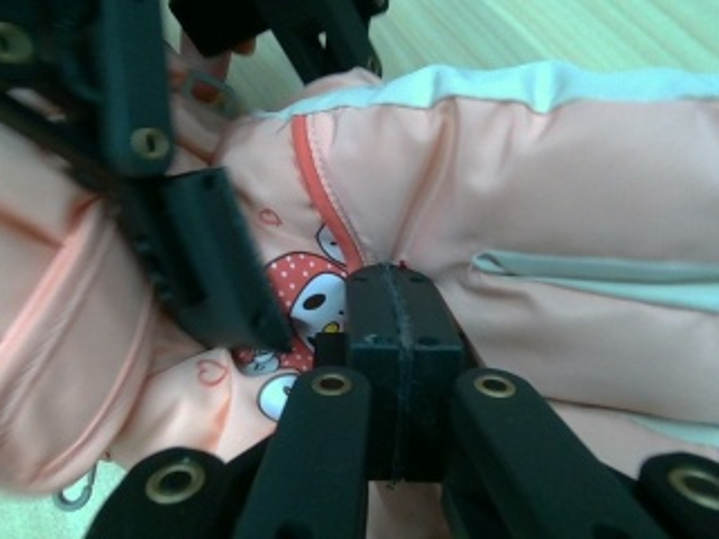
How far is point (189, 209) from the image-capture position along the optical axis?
0.09 metres

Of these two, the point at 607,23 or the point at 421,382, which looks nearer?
the point at 421,382

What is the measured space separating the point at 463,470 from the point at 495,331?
3.9 centimetres

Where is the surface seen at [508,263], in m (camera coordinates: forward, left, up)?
(0.099, -0.030, 0.001)

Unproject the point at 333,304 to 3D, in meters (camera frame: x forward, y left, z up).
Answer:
(0.105, 0.006, -0.007)

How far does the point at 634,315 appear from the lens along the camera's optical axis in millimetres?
95

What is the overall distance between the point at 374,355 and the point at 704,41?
0.660ft

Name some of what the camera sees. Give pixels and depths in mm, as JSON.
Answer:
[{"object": "garment", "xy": [587, 144], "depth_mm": 103}]

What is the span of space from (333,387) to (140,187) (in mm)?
49

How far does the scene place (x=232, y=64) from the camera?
0.618ft

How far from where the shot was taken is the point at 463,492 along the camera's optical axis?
0.07 meters

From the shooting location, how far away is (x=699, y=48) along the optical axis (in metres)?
0.19

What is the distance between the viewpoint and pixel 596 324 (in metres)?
0.10

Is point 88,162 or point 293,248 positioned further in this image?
point 293,248

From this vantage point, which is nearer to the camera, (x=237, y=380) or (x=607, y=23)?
(x=237, y=380)

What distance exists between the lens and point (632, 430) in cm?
10.3

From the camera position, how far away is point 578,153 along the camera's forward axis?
103 millimetres
